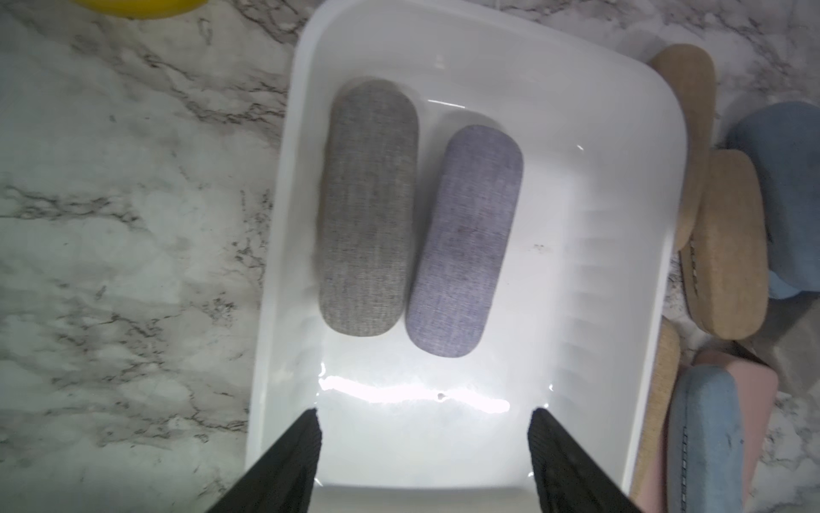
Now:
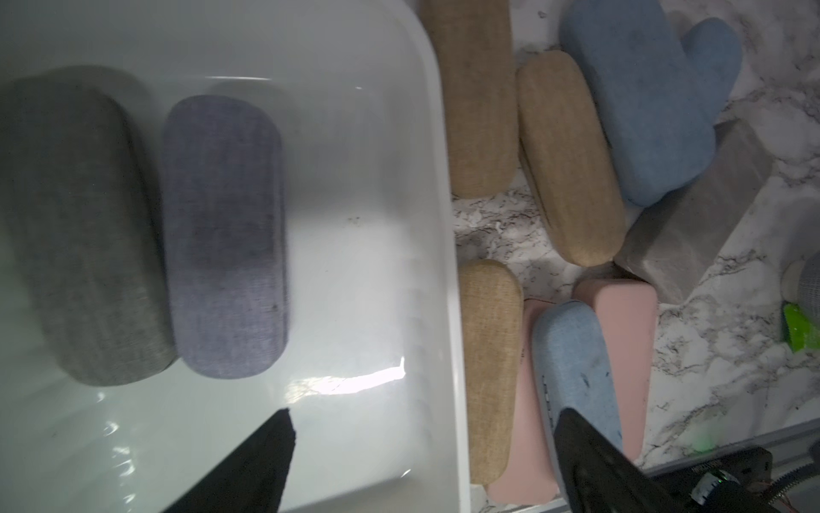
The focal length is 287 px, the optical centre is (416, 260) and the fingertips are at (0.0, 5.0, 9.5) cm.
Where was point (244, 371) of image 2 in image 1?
[453, 351]
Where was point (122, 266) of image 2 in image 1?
[399, 241]
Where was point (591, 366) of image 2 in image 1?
[734, 429]
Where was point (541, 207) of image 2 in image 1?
[690, 276]
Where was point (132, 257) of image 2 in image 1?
[406, 236]
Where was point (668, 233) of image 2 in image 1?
[800, 328]
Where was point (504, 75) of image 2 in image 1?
[701, 163]
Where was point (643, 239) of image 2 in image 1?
[774, 328]
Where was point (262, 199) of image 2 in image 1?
[509, 215]
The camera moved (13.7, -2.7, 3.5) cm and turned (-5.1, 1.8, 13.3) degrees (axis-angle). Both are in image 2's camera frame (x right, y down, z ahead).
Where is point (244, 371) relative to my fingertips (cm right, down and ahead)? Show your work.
Match in image 1: (453, 351)
Lens distortion: small
Corrected for the turn = (453, 351) rotated by (5.1, -1.8, -13.3) degrees = (460, 314)
Parallax in x = 460 − 244 = 216 px
Pixels from centre = 460 − 416 = 44 px
Depth = (focal length × move right − pixels from centre × move ahead) ÷ parallax = (287 × 13.7 − 44 × 3.5) ÷ 216 = (3931.9 − 154) ÷ 216 = 3777.9 ÷ 216 = 17.5 cm
Right of the camera ≈ -10.6 cm
Down from the camera ≈ 6.4 cm
Offset = (right, down, depth) − fingertips = (-10.6, 6.4, 17.5) − (0.0, 5.0, 9.5) = (-10.6, 1.4, 8.0) cm
Would the fingertips close on that exact spot? no
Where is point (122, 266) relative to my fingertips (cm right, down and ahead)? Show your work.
Match in image 1: (399, 241)
Lens distortion: small
Corrected for the turn = (399, 241) rotated by (5.1, -1.8, -13.3) degrees = (383, 221)
Parallax in x = 383 − 122 = 261 px
Pixels from centre = 383 − 416 = -33 px
Depth = (focal length × move right − pixels from centre × move ahead) ÷ parallax = (287 × 13.7 − (-33) × 3.5) ÷ 261 = (3931.9 − (-115.5)) ÷ 261 = 4047.4 ÷ 261 = 15.5 cm
Right of the camera = (x − centre x) × depth ÷ focal length = (122 − 416) × 15.5 ÷ 287 = -15.9 cm
Down from the camera = (y − centre y) × depth ÷ focal length = (266 − 260) × 15.5 ÷ 287 = 0.3 cm
Offset = (right, down, depth) − fingertips = (-15.9, 0.3, 15.5) − (0.0, 5.0, 9.5) = (-15.9, -4.7, 6.0) cm
Would the fingertips close on that exact spot? no
